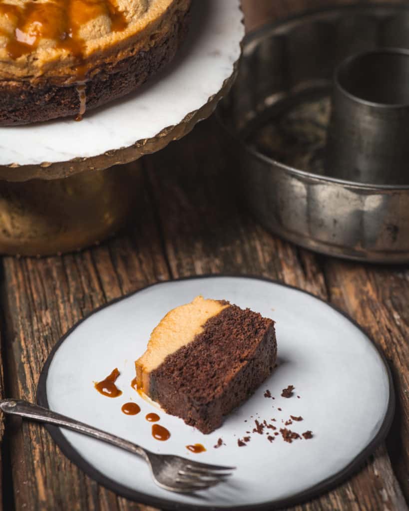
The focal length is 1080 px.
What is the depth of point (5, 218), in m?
0.79
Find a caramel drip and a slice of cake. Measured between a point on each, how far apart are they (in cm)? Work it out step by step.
Caramel drip: pixel (82, 102), depth ≈ 70.7 cm
Slice of cake: pixel (206, 361), depth ≈ 67.9 cm
Gap in the image plane ≈ 18.5 cm
Depth gap = 70.7 - 67.9 = 2.8 cm
Distance = √(gap in the image plane² + depth gap²) = √(18.5² + 2.8²) = 18.7 cm
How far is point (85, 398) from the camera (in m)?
0.69
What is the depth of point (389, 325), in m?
0.77
